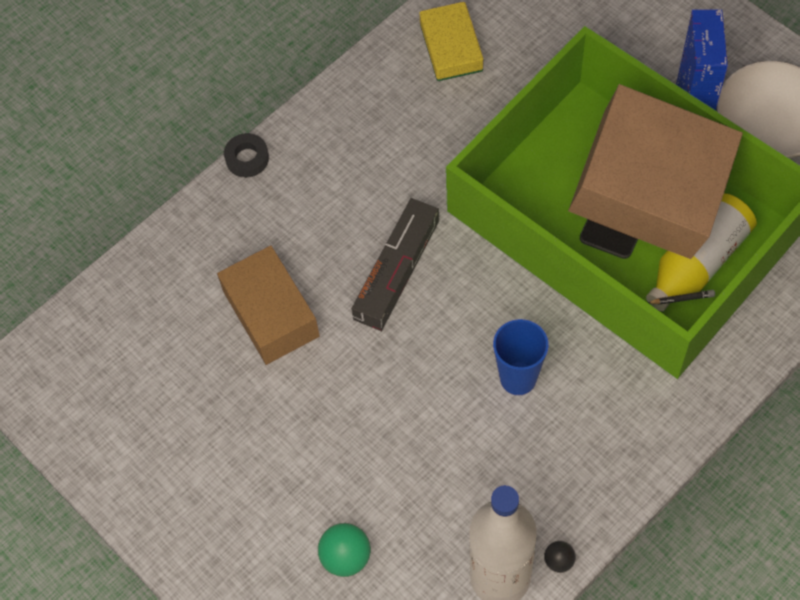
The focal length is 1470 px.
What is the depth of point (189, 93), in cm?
292.4
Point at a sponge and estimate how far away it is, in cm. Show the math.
Location: (451, 41)
Edges: (427, 48), (475, 34)
Size in the image = sqrt((475 - 427)^2 + (48 - 34)^2) = 50 px
Physical size: about 7.6 cm
Distance from the camera = focal length * physical size / size in the image = 1470 * 7.6 / 50 = 223.4 cm
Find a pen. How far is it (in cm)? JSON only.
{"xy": [683, 297], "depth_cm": 193.9}
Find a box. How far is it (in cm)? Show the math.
Location: (268, 305)
Edges: (243, 260), (294, 349)
Size in the image = sqrt((294 - 243)^2 + (349 - 260)^2) = 103 px
Physical size: about 14.0 cm
Distance from the camera = focal length * physical size / size in the image = 1470 * 14.0 / 103 = 199.8 cm
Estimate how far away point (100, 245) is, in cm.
277.9
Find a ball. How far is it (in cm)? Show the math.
Location: (559, 556)
Edges: (544, 557), (575, 557)
Size in the image = 575 - 544 = 31 px
Physical size: about 3.8 cm
Distance from the camera = focal length * physical size / size in the image = 1470 * 3.8 / 31 = 180.2 cm
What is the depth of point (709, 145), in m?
1.92
